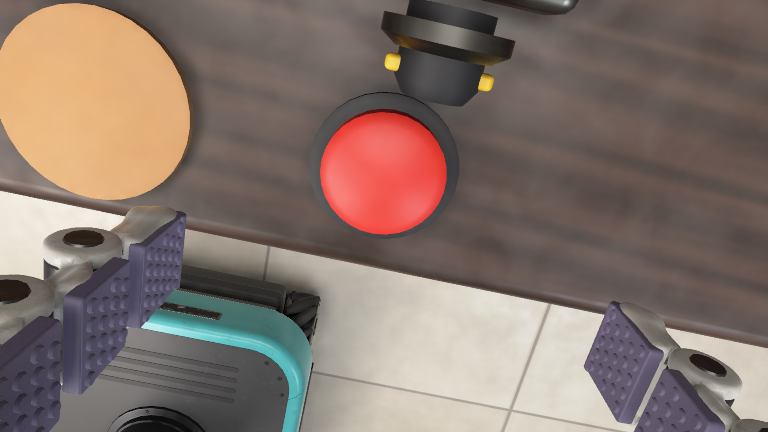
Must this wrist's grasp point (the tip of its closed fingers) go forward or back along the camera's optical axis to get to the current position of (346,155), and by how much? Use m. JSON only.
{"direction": "forward", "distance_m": 0.090}

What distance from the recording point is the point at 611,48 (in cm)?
23.8

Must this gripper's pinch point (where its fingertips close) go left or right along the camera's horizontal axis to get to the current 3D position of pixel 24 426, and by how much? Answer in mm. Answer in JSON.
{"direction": "left", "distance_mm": 60}

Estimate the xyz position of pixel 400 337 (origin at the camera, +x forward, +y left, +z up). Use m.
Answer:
(1.164, -0.036, -0.264)

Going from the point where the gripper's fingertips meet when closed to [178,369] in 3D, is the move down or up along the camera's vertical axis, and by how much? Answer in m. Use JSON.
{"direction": "down", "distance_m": 0.242}

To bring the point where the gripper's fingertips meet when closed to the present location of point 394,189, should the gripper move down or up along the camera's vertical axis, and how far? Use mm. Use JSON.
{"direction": "up", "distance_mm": 33}

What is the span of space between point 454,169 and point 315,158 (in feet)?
0.217

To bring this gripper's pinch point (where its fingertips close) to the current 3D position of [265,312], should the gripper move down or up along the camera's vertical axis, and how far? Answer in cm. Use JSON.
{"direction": "down", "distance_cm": 15.4}

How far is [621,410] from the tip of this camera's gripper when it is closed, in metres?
0.064

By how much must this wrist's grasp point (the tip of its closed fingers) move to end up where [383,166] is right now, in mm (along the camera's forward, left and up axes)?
(91, 3, 43)

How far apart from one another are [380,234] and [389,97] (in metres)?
0.067

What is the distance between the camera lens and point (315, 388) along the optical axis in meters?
1.215

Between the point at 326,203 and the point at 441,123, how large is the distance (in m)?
0.067

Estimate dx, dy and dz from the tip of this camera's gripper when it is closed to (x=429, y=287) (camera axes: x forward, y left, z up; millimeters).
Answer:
(972, -92, -129)

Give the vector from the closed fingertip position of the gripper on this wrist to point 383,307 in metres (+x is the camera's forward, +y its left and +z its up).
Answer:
(0.991, 0.004, -0.174)

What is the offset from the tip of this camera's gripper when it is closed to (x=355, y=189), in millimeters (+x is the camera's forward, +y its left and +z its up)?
(95, 16, 33)

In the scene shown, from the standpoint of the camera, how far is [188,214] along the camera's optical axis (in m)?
0.270

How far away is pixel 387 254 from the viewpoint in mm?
275

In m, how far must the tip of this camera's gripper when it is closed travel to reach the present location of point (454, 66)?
0.082

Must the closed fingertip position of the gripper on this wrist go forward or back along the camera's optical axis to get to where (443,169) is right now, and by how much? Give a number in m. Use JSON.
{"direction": "forward", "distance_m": 0.094}
